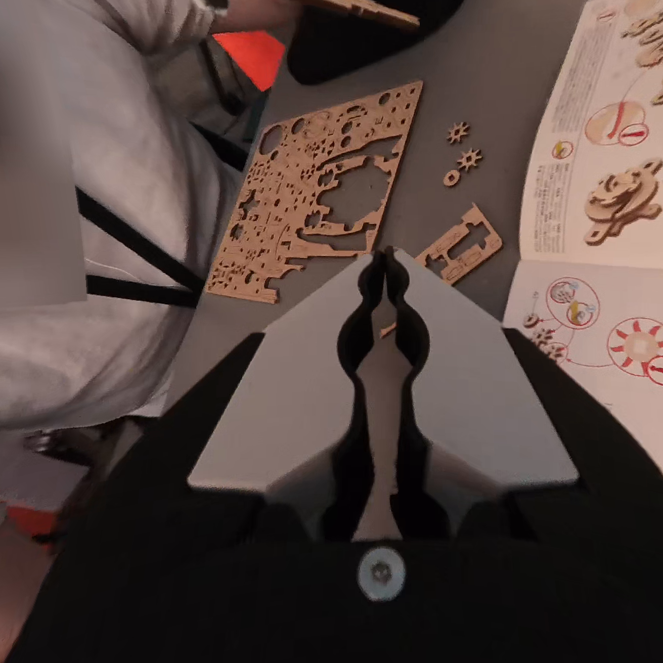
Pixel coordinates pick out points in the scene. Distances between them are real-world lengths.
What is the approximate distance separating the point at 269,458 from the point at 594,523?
5.1cm

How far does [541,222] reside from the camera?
0.550 feet

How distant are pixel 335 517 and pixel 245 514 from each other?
0.543 ft

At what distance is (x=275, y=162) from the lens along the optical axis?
350 millimetres

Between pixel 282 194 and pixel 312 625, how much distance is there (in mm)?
317

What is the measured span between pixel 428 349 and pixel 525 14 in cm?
24.4

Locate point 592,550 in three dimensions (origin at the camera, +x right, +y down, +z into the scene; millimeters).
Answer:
(36, 30, 55)

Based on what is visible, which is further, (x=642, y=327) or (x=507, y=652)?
(x=642, y=327)

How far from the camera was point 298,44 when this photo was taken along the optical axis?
13.65 inches

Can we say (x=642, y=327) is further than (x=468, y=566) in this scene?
Yes

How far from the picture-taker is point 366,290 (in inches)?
4.64

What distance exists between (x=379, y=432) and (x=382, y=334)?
0.052m

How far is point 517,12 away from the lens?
0.213 meters

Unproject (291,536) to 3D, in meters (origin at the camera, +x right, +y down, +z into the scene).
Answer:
(-0.005, 0.028, 0.062)

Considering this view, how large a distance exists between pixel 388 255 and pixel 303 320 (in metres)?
0.042

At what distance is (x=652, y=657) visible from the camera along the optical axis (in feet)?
0.140

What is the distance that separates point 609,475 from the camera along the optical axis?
0.204 ft

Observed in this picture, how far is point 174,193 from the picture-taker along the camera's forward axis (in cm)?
37.6

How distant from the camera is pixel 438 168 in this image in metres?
0.228

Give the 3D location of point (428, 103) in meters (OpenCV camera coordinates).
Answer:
(0.064, -0.150, 0.246)
